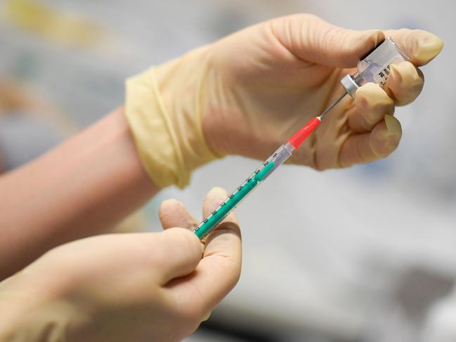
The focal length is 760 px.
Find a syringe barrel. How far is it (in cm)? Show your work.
Location: (244, 189)
Opposite edges: (197, 235), (291, 145)
Size in pixels = √((291 − 197)² + (235 − 145)²) = 130 px
Real size ≈ 6.1 cm
Depth = focal length × real size ÷ size in pixels = 760 × 6.1 ÷ 130 = 35.7 cm
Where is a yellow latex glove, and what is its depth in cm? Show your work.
Location: (272, 98)
Opposite edges: (129, 121), (441, 48)
Size in pixels = √((441 − 129)² + (121 − 48)²) = 320 px
Real size ≈ 17.6 cm
Depth = focal length × real size ÷ size in pixels = 760 × 17.6 ÷ 320 = 41.8 cm
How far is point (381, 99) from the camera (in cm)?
35.1
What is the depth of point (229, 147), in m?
0.448
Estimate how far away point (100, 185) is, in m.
0.458
